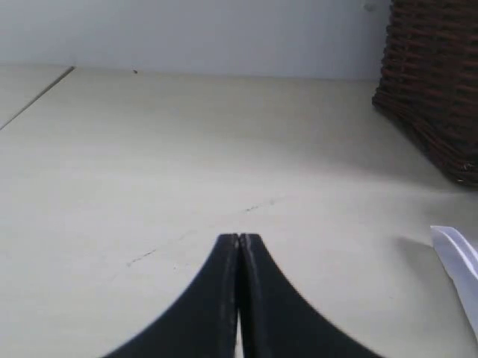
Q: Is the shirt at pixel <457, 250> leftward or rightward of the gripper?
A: Right.
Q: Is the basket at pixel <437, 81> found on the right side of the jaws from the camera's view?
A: Yep.
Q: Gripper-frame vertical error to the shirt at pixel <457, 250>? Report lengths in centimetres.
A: 11.2 centimetres down.
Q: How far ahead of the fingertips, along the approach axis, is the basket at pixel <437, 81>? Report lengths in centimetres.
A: 33.0 centimetres.
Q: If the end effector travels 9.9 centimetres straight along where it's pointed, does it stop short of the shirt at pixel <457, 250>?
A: Yep.
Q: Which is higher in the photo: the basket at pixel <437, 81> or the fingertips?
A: The basket at pixel <437, 81>.
